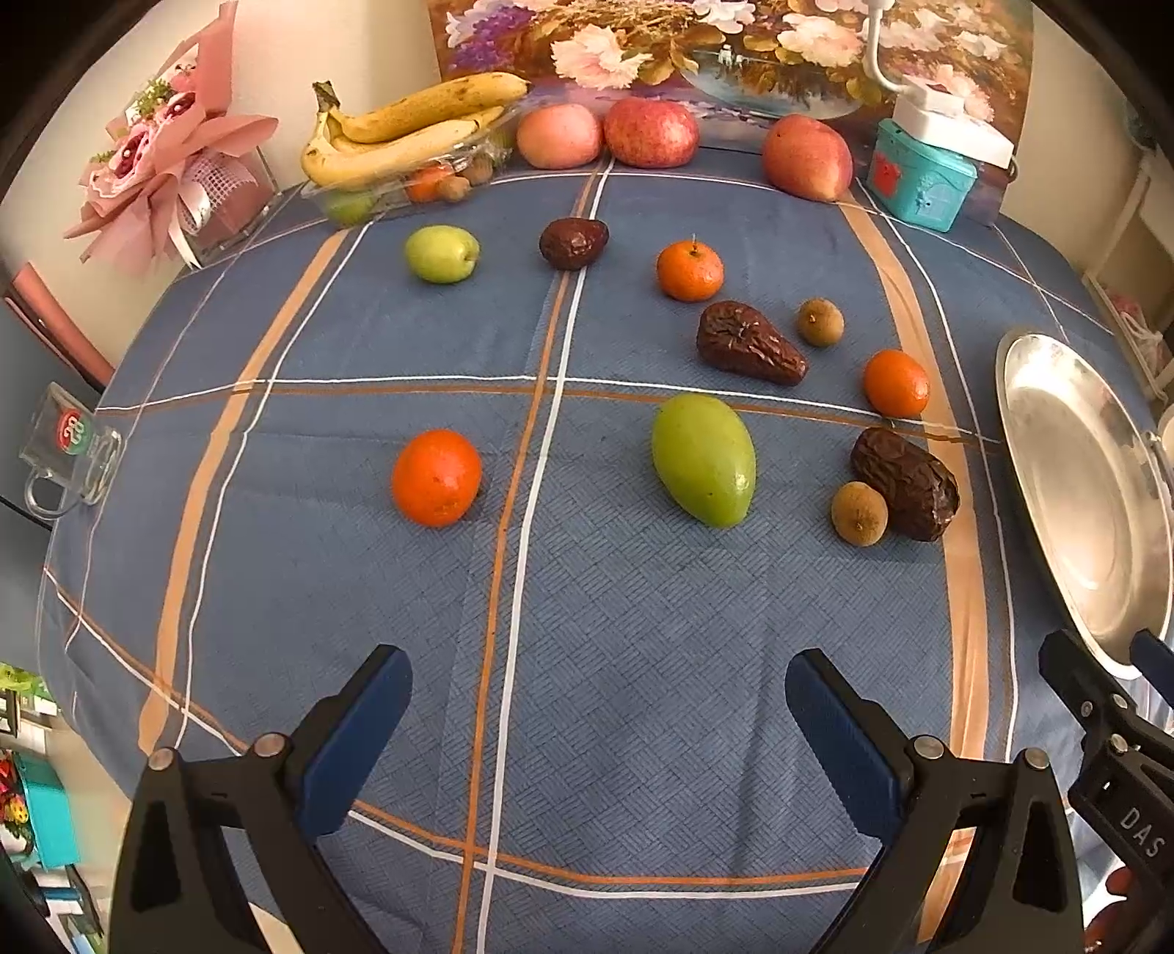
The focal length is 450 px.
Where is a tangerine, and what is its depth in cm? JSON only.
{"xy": [437, 478], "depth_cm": 16.4}
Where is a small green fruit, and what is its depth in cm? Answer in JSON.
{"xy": [442, 254], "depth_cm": 22.6}
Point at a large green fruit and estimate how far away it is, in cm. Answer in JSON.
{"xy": [705, 459], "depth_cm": 15.9}
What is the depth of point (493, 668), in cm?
16.4
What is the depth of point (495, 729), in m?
0.155
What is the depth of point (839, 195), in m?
0.253
